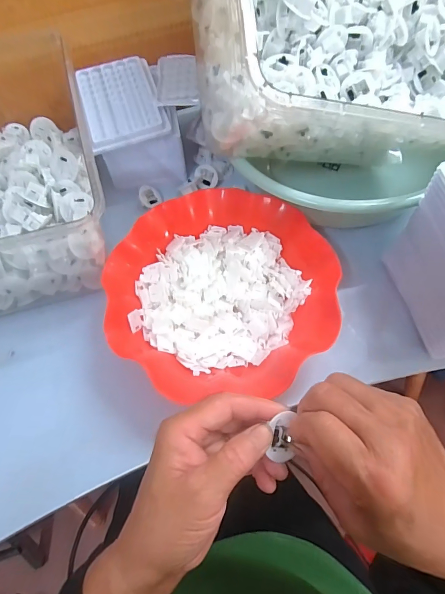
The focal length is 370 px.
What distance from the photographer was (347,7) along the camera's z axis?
1.193 ft

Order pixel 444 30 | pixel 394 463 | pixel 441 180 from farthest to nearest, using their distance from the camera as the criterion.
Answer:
pixel 444 30 > pixel 441 180 > pixel 394 463

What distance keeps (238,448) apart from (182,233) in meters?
0.265

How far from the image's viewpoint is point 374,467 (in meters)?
0.184

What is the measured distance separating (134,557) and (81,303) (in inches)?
10.67

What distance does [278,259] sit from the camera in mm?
412

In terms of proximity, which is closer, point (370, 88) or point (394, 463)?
point (394, 463)

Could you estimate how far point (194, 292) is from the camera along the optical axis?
0.396 m

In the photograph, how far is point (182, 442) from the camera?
9.04 inches

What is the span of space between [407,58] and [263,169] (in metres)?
0.189

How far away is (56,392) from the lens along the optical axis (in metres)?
0.387

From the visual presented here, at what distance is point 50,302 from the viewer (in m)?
0.412

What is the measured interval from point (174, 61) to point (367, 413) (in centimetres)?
46.5

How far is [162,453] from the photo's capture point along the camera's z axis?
0.226 meters

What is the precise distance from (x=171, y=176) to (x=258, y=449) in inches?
14.94

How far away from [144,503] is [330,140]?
337 mm

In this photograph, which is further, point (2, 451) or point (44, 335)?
point (44, 335)

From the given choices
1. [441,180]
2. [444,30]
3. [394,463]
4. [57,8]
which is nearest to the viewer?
[394,463]

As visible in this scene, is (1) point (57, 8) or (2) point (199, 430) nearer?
(2) point (199, 430)

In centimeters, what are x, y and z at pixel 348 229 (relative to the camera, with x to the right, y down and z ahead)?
(15.3, -8.2, 45.1)

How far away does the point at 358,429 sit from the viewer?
200 millimetres

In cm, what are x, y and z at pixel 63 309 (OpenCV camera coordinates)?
(-17.7, 1.4, 41.3)

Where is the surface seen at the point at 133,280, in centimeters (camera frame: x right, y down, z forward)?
(-9.5, -1.8, 39.6)
